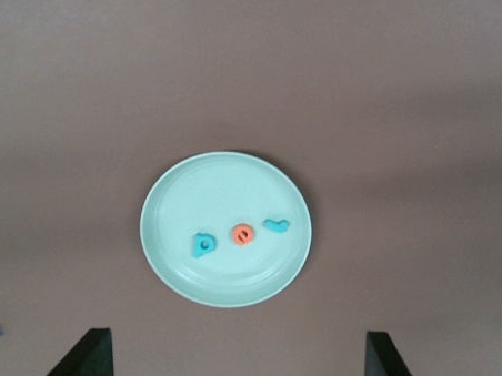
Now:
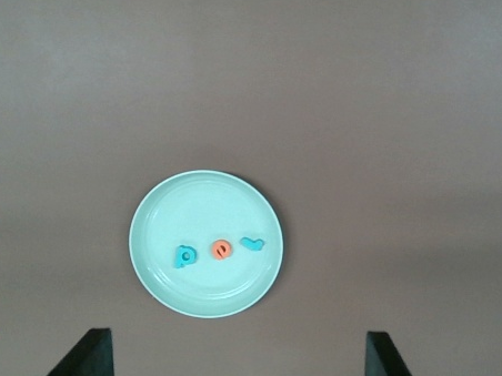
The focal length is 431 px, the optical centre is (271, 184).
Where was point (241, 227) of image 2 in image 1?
[262, 209]
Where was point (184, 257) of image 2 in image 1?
[203, 246]
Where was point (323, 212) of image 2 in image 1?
[353, 185]
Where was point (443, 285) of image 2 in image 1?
[487, 252]
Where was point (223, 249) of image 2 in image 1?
[245, 233]
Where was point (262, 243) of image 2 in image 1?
[287, 224]
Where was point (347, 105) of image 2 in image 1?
[376, 62]
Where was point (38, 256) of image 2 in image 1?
[42, 256]
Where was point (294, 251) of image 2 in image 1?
[323, 229]
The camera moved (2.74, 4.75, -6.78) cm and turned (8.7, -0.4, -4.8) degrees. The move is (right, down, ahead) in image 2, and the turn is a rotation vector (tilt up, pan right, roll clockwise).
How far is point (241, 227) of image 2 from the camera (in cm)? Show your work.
Match in image 1: (262, 209)
Lens distortion: small
With the camera's turn undone = (262, 209) rotated by (-8.7, 0.4, 4.8) degrees = (260, 275)
Shift in y = 275 − 227 = 48 px
Pixels from centre = 275 − 184 = 91 px
Depth = (focal length × move down − pixels from centre × move ahead) ÷ shift = (431 × 4.75 − 91 × (-6.78)) ÷ 48 = (2047.25 − (-616.98)) ÷ 48 = 2664.23 ÷ 48 = 55.5 cm
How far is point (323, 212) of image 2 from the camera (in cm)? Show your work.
Match in image 1: (353, 185)
Lens distortion: small
With the camera's turn undone = (353, 185) rotated by (-8.7, 0.4, 4.8) degrees = (354, 258)
Shift in y = 258 − 212 = 46 px
Pixels from centre = 258 − 184 = 74 px
Depth = (focal length × move down − pixels from centre × move ahead) ÷ shift = (431 × 4.75 − 74 × (-6.78)) ÷ 46 = (2047.25 − (-501.72)) ÷ 46 = 2548.97 ÷ 46 = 55.4 cm
